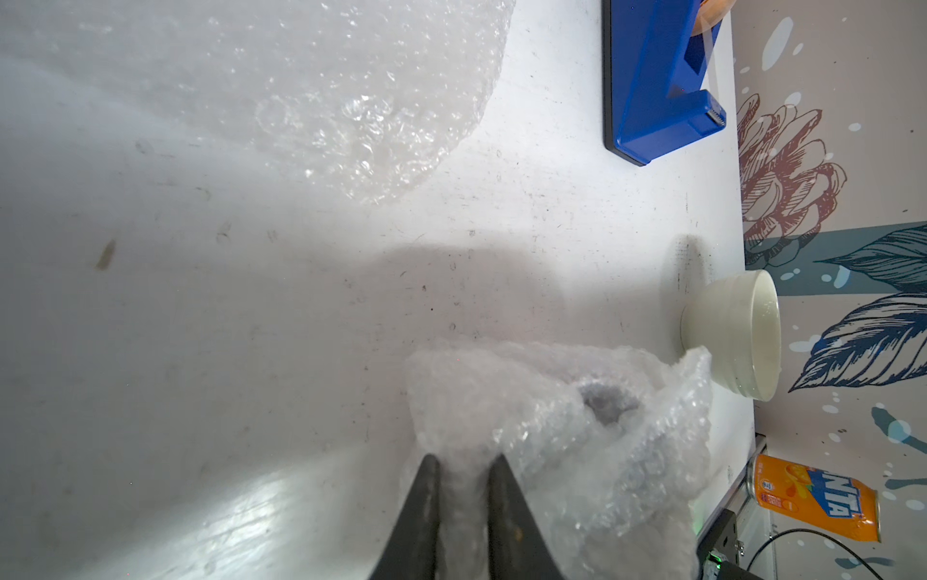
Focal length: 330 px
- how much to nudge the hand left or right for the bubble wrap at (352, 87)
A rough figure will do.
- 46 mm to the left
- Tell me the along-axis distance from the gripper's tips to the bubble wrap at (352, 87). A rough figure will do.
- 93 mm
- Quick one: in the hand's frame, is the bubble wrap at (352, 87) up or down from the tool line, and how far? A rough figure will do.
- 95 mm up
